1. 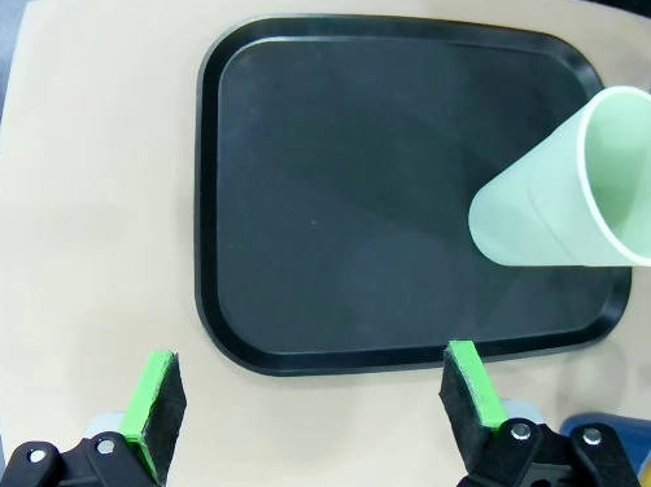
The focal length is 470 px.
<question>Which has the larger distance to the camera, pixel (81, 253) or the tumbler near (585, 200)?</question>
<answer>pixel (81, 253)</answer>
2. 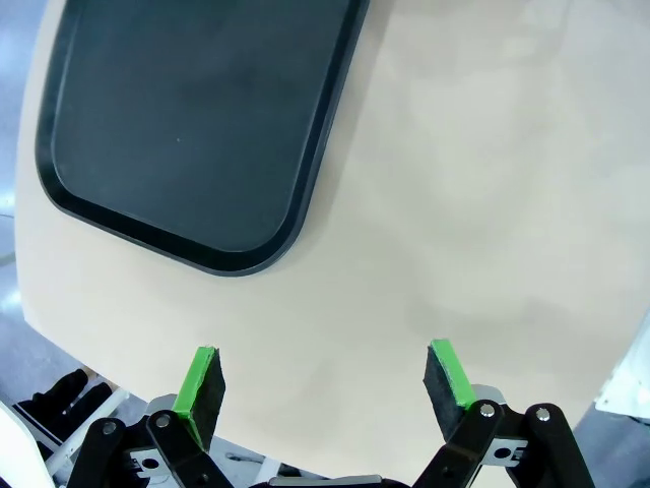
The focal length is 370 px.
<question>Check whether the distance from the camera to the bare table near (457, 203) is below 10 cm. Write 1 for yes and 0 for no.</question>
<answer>0</answer>
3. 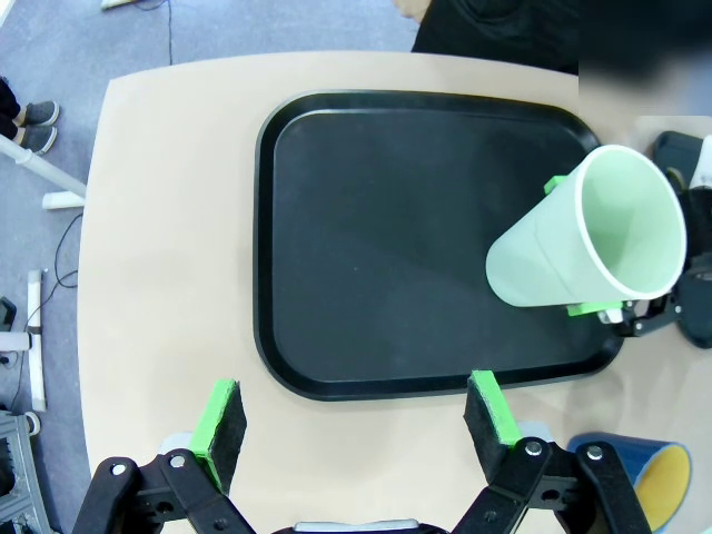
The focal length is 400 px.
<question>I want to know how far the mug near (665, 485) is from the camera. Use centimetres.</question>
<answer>23.5</answer>
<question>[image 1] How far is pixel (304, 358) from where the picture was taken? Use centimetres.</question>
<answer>32.0</answer>
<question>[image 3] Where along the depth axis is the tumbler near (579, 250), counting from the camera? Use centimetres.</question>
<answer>18.5</answer>
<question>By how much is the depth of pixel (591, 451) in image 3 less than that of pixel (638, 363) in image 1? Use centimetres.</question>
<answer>25.8</answer>
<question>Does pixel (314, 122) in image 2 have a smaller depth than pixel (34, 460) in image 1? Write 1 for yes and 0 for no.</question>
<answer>0</answer>
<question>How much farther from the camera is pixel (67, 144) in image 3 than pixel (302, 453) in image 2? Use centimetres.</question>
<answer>94.2</answer>
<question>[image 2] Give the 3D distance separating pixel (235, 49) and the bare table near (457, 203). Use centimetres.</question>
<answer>17.7</answer>
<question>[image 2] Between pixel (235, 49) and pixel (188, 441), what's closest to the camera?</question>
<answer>pixel (188, 441)</answer>
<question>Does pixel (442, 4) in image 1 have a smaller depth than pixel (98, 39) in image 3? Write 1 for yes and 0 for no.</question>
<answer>1</answer>
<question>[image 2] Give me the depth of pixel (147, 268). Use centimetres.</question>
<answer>27.9</answer>
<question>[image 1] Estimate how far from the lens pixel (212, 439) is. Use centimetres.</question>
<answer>31.2</answer>
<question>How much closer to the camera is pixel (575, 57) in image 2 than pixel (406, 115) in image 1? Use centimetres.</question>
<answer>17.1</answer>
